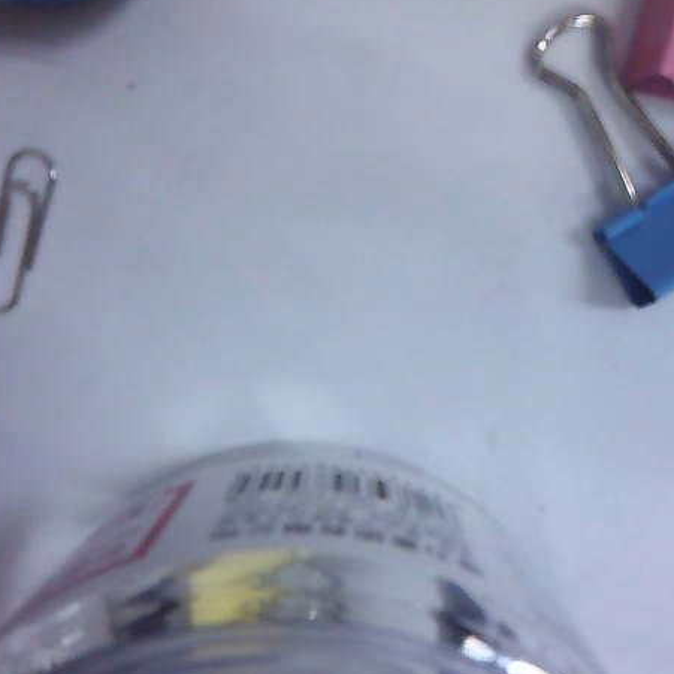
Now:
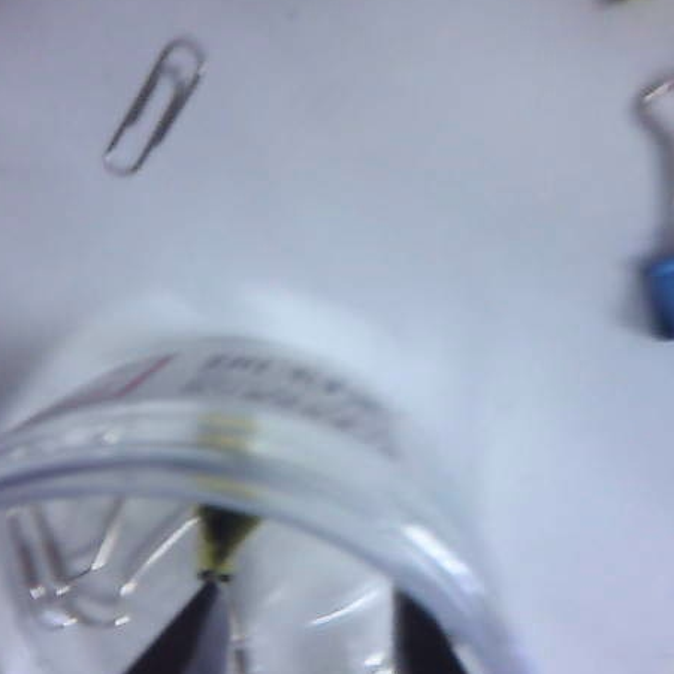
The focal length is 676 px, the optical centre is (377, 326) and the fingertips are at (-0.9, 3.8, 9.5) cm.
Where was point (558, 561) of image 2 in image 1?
[616, 585]
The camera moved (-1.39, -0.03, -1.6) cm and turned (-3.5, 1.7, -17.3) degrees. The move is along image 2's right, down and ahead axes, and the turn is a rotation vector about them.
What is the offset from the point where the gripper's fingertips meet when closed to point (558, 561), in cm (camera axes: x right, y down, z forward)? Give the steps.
Same point in image 1: (616, 585)
Lens distortion: small
Without the rotation = (616, 585) rotated by (3.5, -1.7, 17.3) degrees = (510, 591)
Parallax in x = 510 − 558 = -48 px
Pixels from centre = 510 − 377 = 133 px
Depth = (focal length × move right − pixels from centre × move ahead) ÷ parallax = (676 × (-1.39) − 133 × (-1.6)) ÷ (-48) = (-939.64 − (-212.8)) ÷ (-48) = -726.84 ÷ (-48) = 15.1 cm
Right of the camera = (x − centre x) × depth ÷ focal length = (558 − 377) × 15.1 ÷ 676 = 4.0 cm
Down from the camera = (y − centre y) × depth ÷ focal length = (561 − 326) × 15.1 ÷ 676 = 5.2 cm
Offset = (right, down, depth) − fingertips = (4.0, 5.2, 15.1) − (-0.9, 3.8, 9.5) = (4.9, 1.4, 5.6) cm
Between the fingers? no
